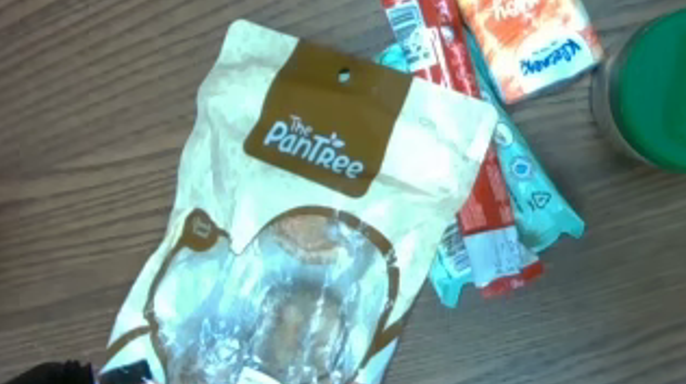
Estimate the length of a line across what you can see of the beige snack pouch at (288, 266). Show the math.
Real size ~ 13.5 cm
Opposite edges: (170, 222), (406, 310)
Size in the image = sqrt((406 - 170)**2 + (310 - 222)**2) = 252 px
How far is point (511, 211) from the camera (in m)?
0.329
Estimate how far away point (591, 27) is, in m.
0.333
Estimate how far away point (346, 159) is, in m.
0.340
